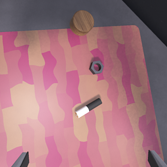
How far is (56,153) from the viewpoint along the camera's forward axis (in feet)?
1.011

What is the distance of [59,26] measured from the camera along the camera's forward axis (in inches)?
13.04

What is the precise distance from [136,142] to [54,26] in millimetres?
230

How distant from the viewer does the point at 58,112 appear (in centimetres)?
31.5

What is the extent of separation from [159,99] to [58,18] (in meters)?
0.222

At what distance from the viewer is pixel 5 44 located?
0.993 ft

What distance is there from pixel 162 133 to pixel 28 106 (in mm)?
233

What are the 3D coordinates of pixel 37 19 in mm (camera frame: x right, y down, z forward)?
(-70, -96, 321)

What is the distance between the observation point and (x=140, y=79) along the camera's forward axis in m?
0.365

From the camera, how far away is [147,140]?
14.04 inches

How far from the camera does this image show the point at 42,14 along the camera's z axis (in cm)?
32.5

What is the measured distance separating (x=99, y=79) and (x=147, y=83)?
3.59 inches

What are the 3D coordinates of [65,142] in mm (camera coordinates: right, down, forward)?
(-27, 86, 313)

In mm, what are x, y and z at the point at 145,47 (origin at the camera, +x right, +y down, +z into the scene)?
(112, -64, 377)

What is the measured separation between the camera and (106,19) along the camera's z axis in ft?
1.174

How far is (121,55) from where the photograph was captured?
0.359 m
